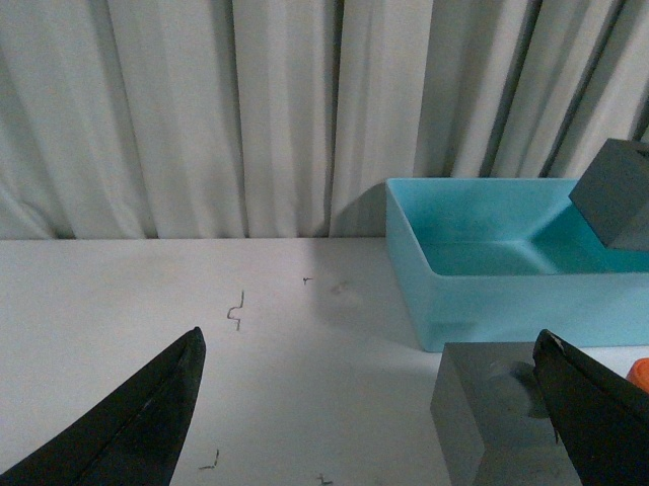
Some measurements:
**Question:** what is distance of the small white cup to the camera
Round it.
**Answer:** not in this picture

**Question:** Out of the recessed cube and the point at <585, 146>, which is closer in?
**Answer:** the recessed cube

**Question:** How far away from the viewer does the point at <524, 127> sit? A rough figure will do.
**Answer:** 527 mm

